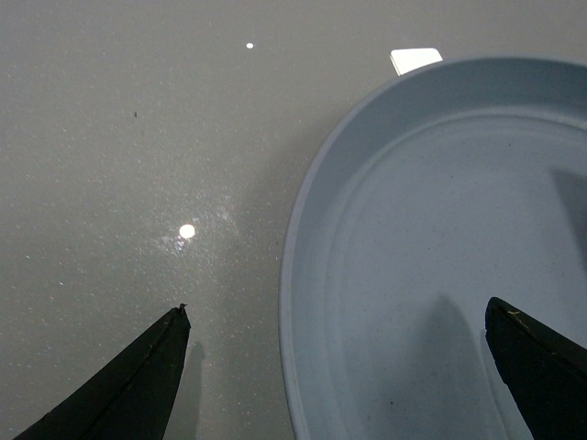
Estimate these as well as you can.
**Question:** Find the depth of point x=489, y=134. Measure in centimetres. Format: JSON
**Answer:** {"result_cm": 15.4}

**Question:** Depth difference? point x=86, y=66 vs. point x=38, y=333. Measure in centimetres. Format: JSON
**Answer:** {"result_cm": 5.2}

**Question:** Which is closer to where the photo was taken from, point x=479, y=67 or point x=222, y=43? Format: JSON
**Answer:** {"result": "point x=479, y=67"}

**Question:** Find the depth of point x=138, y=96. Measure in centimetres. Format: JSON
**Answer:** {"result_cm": 15.3}

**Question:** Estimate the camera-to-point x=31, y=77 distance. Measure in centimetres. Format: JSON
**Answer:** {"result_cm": 15.3}

